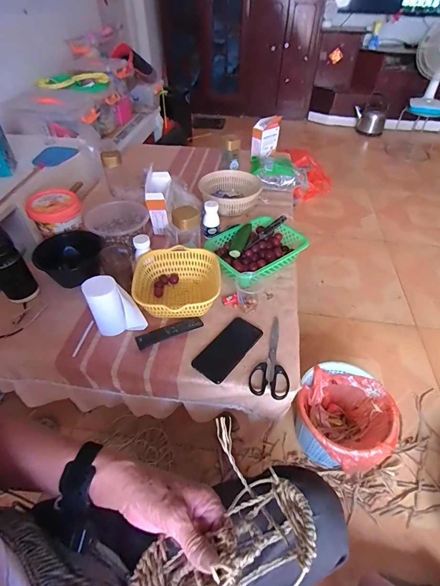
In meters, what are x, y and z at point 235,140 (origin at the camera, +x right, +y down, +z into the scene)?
(0.054, -0.548, 1.115)

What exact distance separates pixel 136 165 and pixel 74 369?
96.2 centimetres

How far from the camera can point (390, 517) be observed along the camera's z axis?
81.7 centimetres

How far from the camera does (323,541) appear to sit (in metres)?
0.416

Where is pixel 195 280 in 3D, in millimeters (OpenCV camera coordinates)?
(-64, -32, 811)

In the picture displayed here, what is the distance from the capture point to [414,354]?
3.803 ft

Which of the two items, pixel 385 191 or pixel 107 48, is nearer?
pixel 107 48

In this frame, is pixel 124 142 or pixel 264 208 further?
pixel 124 142

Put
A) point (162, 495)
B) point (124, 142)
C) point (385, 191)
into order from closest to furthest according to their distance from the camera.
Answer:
point (162, 495)
point (124, 142)
point (385, 191)

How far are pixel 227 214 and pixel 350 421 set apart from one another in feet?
2.393

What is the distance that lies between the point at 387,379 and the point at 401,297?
1.482ft

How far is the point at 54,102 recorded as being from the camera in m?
1.285

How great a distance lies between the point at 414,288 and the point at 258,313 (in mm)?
1031

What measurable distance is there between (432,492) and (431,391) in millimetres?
325

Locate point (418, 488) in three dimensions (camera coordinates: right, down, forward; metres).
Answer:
(0.549, 0.540, 0.860)

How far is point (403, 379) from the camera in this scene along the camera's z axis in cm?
109.2

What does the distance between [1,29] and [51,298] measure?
1.230 meters

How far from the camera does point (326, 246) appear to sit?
62.32 inches

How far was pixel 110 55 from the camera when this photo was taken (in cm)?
161.0

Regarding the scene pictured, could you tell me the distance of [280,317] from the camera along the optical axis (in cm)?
72.6

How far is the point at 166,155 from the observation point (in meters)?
1.361

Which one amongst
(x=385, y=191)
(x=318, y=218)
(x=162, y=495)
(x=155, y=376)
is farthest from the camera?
(x=385, y=191)

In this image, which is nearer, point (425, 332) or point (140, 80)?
point (425, 332)
